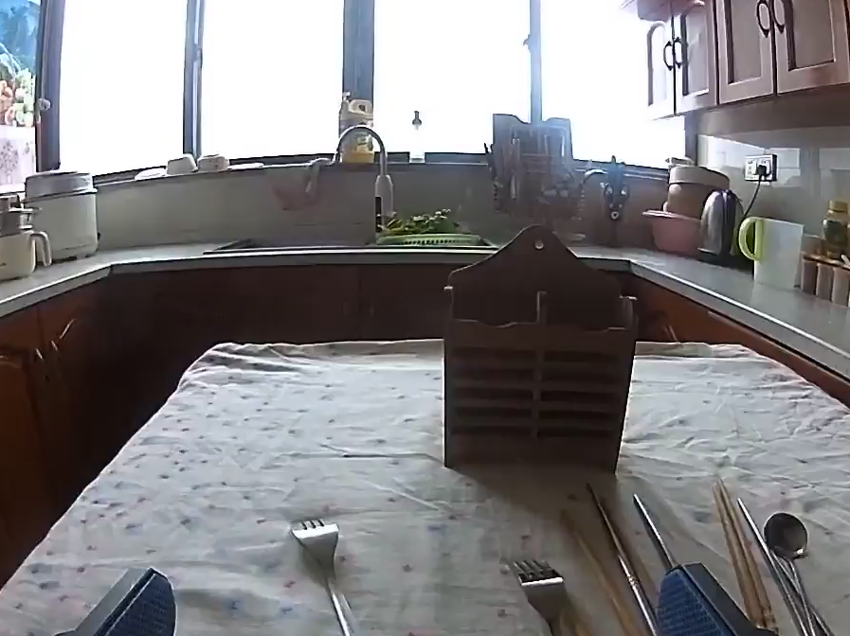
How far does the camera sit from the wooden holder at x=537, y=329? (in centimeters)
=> Approx. 42.0cm.
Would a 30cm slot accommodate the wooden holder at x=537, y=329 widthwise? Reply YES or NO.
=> YES.
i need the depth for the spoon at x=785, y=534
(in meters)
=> Approx. 0.336m.
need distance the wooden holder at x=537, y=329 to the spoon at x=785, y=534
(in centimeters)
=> Approx. 23.4cm.
